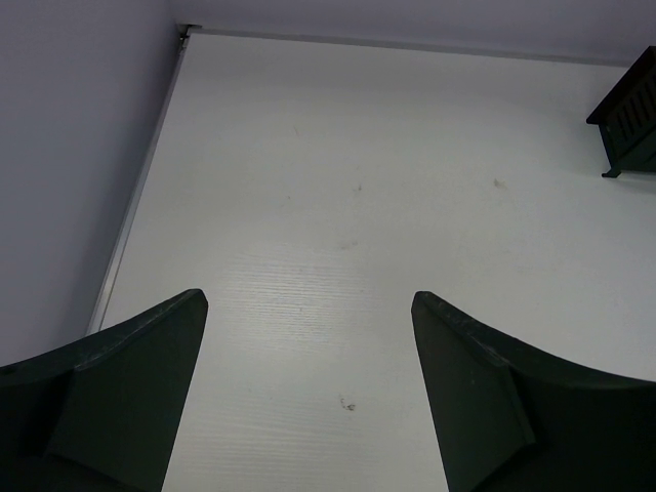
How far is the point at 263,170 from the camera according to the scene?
54.4cm

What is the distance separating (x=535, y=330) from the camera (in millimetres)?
460

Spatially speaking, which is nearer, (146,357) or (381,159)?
(146,357)

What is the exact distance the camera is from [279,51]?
2.111 ft

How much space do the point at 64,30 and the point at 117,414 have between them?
1.565ft

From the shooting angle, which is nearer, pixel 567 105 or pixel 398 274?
pixel 398 274

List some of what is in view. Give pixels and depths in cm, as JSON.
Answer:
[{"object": "black caddy", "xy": [630, 118], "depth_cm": 52.1}]

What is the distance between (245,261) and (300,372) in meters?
0.148

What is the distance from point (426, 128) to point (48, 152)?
0.474m

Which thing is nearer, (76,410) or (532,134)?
(76,410)

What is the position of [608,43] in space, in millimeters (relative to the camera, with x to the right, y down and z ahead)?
(472, -347, 657)

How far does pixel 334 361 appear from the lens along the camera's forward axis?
440 mm

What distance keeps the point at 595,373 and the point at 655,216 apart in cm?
60.6

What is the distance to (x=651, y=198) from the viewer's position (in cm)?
54.2

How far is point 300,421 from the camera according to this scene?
0.413m

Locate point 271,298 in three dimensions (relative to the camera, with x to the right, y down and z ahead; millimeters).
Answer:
(-61, 53, 468)

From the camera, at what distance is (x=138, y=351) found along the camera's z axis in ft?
0.318

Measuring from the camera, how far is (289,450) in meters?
0.401
